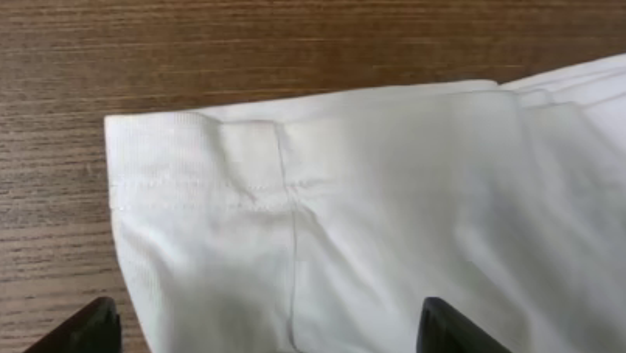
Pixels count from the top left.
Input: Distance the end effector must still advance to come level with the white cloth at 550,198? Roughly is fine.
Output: 55 mm ahead.
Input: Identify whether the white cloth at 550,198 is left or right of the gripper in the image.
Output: The white cloth at 550,198? right.
